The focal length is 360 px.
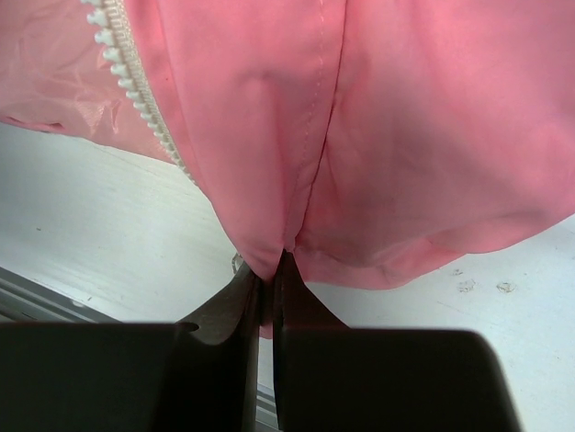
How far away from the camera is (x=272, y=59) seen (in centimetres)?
12.6

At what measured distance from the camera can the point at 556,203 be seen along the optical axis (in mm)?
126

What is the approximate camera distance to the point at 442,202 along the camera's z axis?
0.133 meters

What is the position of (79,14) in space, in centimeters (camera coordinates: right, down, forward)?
(-8.3, -8.0, 14.2)

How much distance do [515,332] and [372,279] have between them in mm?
67

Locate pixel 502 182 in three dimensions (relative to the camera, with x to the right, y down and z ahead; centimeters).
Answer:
(7.6, -1.2, 12.6)

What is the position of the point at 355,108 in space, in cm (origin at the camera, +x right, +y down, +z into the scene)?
(2.5, -3.9, 13.2)

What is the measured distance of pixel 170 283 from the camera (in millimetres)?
183

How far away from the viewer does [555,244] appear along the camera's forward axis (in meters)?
0.139

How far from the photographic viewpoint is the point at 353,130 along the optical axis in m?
0.134

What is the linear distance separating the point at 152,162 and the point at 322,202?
80 millimetres

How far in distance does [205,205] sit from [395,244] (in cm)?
8.5

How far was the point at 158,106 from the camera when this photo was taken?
0.123m

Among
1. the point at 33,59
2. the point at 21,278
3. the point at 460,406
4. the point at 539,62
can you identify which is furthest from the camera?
the point at 21,278

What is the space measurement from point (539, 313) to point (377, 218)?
8.4 cm

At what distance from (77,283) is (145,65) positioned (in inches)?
5.31

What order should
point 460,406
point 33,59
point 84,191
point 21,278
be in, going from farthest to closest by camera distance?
point 21,278 → point 84,191 → point 33,59 → point 460,406

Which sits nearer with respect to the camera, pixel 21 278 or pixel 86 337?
pixel 86 337

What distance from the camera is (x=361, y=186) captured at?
13.7 centimetres

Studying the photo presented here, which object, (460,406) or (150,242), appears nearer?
(460,406)

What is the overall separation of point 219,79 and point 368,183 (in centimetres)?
6.5

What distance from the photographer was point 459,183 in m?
0.130

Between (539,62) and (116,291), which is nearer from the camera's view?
(539,62)
